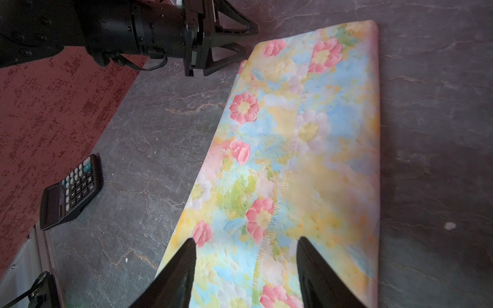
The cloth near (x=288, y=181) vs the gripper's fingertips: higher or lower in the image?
higher
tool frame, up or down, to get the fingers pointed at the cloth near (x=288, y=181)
down
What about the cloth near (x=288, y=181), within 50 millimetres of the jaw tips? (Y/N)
N
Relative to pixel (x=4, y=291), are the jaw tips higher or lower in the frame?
higher
